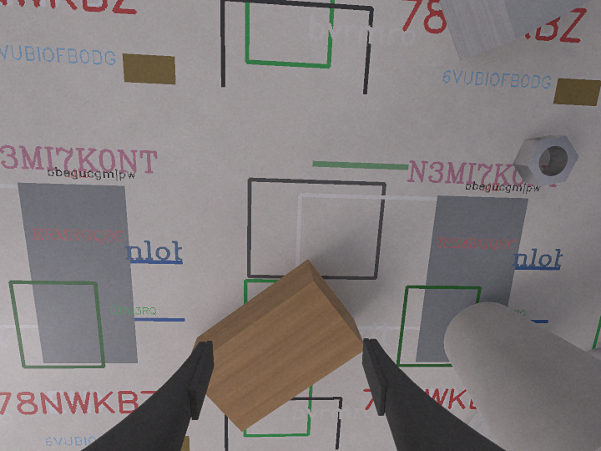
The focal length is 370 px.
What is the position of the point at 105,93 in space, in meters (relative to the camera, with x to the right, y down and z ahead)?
(-0.103, -0.069, 0.195)

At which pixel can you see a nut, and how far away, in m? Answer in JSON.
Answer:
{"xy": [555, 165], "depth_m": 0.214}

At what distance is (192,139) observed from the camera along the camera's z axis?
0.203 m

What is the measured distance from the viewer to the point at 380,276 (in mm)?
231

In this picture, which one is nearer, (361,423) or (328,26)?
(328,26)

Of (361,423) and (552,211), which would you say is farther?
(361,423)

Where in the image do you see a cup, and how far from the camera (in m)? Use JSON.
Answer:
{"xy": [526, 380], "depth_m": 0.168}

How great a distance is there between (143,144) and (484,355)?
0.713 feet

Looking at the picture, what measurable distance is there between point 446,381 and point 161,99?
0.253m

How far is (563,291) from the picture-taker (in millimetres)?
242

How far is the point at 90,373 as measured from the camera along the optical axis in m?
0.234

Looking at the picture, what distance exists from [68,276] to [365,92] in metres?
0.202

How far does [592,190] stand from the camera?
226mm

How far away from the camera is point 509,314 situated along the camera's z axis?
0.219 meters

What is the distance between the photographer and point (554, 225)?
0.754ft

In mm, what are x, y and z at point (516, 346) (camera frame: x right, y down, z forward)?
(110, 61, 188)

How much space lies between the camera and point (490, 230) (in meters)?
0.228

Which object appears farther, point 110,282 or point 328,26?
point 110,282

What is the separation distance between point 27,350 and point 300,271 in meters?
0.175

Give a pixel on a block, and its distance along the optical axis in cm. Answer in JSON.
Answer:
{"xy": [279, 346], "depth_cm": 19.9}
